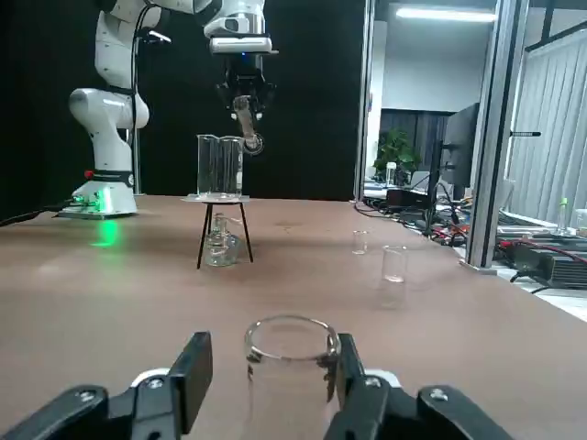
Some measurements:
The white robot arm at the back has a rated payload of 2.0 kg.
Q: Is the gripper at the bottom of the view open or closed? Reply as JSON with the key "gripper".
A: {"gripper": "open"}
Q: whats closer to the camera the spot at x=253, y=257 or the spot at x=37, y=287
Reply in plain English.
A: The spot at x=37, y=287.
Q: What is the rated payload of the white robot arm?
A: 2.0 kg
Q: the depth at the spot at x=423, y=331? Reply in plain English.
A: It's roughly 45.4 cm from the lens.
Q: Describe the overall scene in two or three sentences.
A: A brown tabletop holds several pieces of clear glassware, some of them on or under a small stand with dark legs. A white robot arm with a green glow at its base stands at the back left in front of a black backdrop. To the right, past a metal frame, are cables, electronic equipment, a monitor and a green plant.
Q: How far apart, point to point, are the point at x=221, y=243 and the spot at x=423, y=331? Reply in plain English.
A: roughly 39.8 cm
